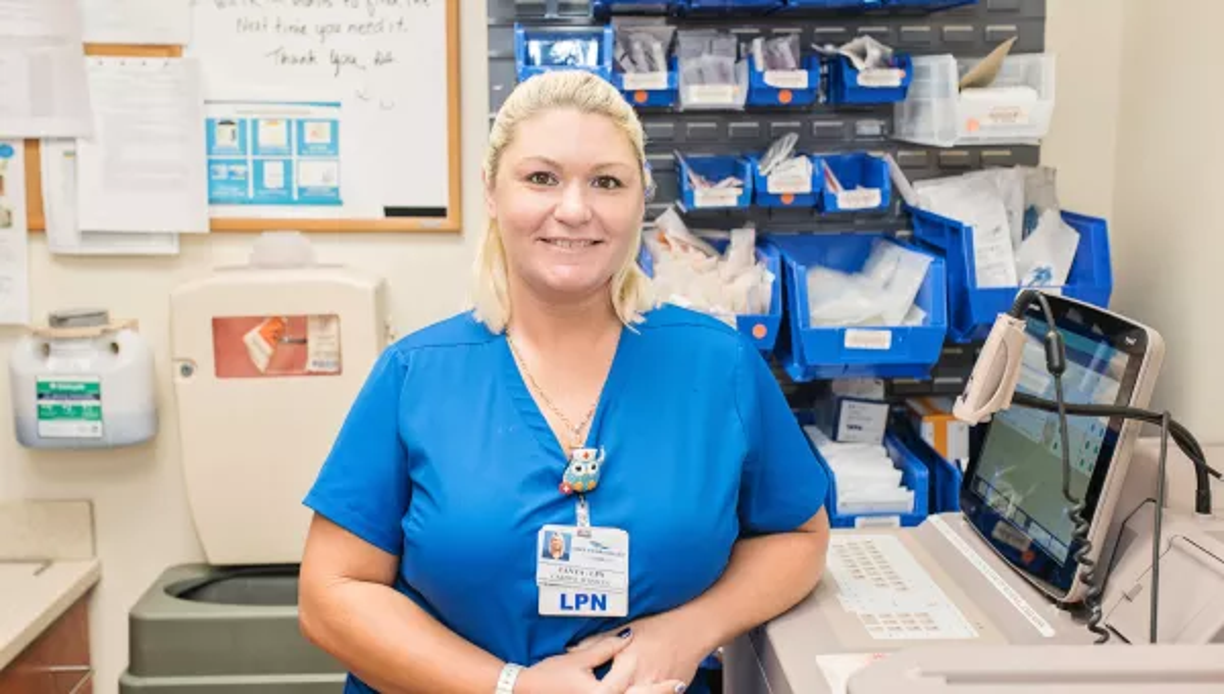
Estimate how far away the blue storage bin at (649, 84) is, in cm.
225.1
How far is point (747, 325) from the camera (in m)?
2.268
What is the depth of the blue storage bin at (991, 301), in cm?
227.1
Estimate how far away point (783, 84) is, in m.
2.297
